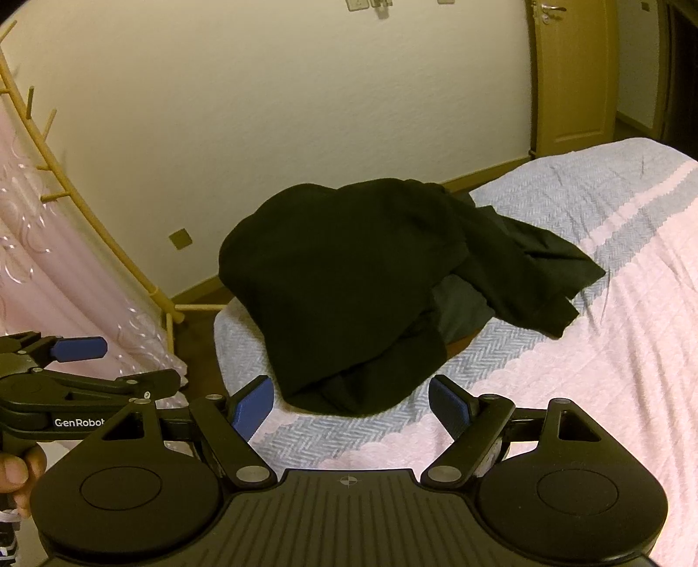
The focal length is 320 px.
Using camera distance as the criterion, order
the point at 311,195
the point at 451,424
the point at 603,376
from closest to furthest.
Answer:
the point at 451,424, the point at 603,376, the point at 311,195

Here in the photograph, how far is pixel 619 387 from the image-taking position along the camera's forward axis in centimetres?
28.5

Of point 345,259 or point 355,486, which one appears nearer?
point 355,486

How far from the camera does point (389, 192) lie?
392mm

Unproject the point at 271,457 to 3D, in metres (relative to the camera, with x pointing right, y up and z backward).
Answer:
(-0.095, -0.180, -0.339)

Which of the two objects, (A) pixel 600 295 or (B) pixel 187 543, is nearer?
(B) pixel 187 543

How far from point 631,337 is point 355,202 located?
0.401m

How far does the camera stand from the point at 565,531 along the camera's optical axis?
35mm

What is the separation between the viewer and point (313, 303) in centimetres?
35.0

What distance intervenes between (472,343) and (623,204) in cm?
32.3

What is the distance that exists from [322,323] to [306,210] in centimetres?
15.7

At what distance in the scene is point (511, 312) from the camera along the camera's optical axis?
36.0cm

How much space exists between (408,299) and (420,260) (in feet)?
0.161

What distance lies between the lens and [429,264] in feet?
1.156

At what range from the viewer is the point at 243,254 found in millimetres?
400

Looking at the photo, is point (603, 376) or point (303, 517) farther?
point (603, 376)

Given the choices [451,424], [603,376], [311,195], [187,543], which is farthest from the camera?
[311,195]

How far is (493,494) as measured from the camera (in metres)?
0.049

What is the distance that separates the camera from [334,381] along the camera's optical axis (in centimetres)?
35.1

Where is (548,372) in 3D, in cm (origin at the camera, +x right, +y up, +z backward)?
(22.6, -8.1, -32.1)

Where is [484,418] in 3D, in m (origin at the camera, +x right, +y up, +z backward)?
(0.036, -0.032, -0.080)

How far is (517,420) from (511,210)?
40.9 cm

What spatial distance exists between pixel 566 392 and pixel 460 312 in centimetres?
16.3
